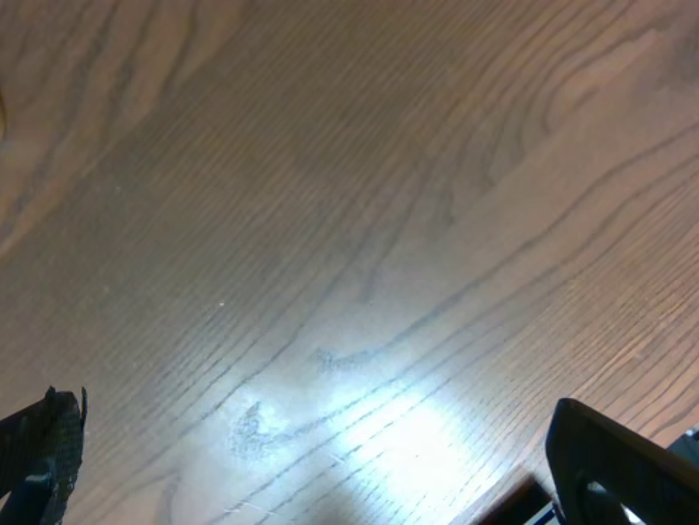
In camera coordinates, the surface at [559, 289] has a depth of 35 cm.
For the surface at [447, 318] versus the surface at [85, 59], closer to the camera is the surface at [85, 59].
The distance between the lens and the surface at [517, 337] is 35 cm.
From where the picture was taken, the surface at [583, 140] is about 33 cm away.
